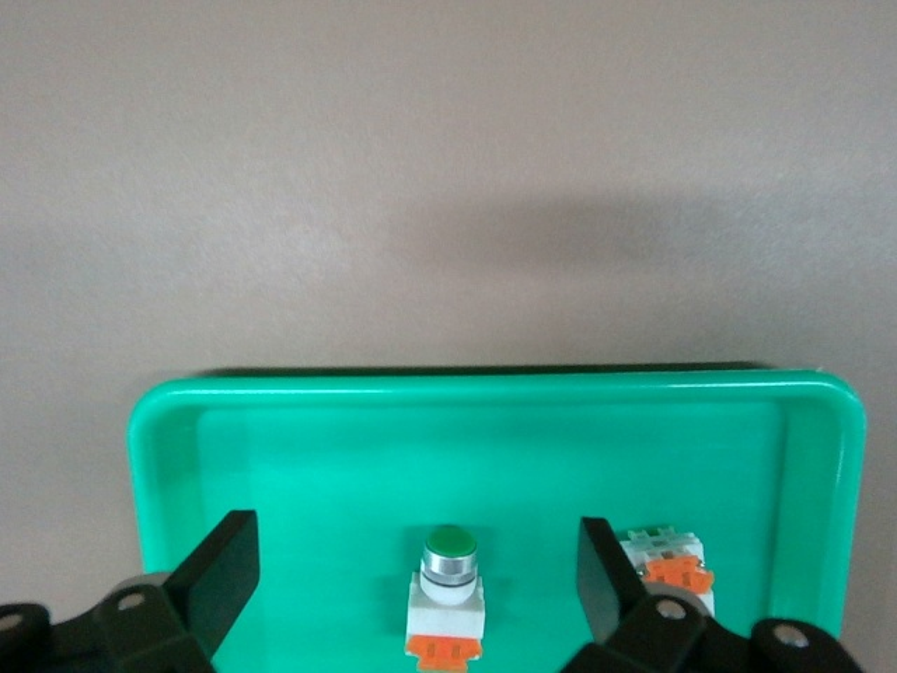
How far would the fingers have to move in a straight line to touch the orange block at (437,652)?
12.7cm
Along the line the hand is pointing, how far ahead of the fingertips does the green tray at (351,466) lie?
10.6cm
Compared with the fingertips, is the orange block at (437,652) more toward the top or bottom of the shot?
Bottom
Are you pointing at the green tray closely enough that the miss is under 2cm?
No
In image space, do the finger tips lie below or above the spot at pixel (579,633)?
Above
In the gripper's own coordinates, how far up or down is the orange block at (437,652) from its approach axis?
Down by 9.4cm
